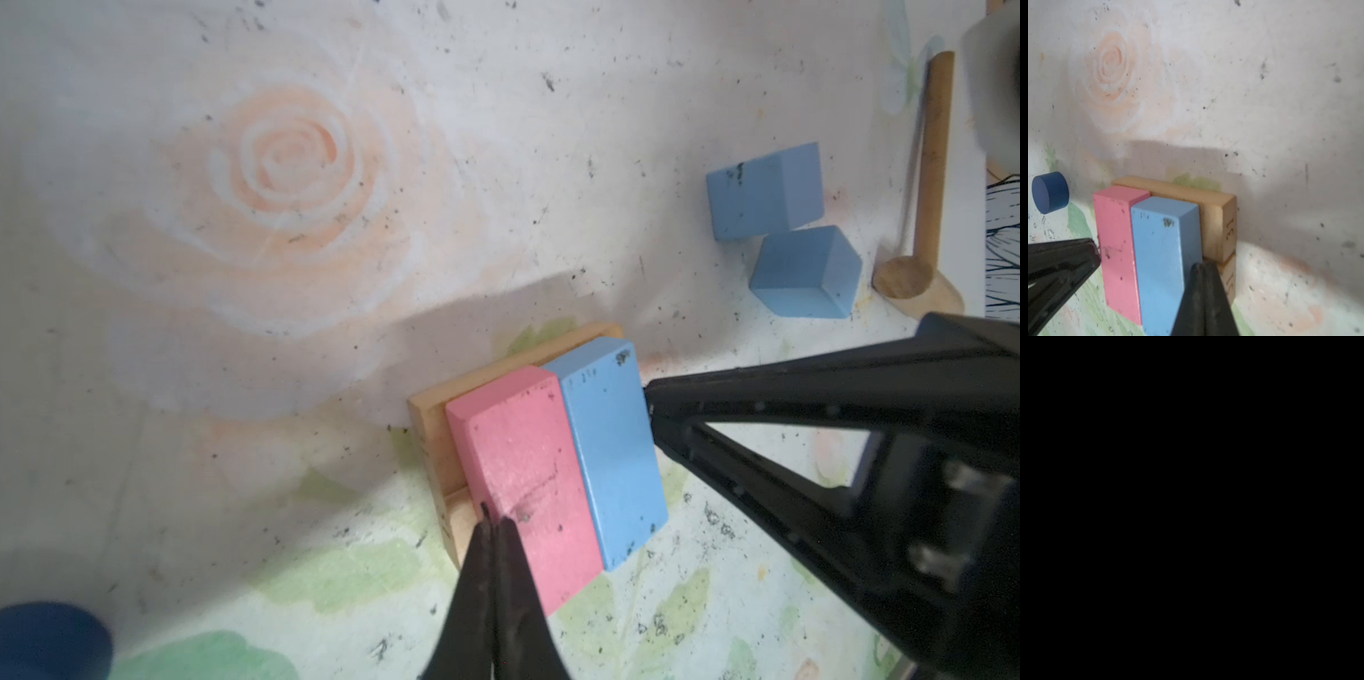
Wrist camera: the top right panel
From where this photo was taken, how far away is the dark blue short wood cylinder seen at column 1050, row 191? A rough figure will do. 7 inches.
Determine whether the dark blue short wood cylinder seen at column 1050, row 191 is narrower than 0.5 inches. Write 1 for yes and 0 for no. 0
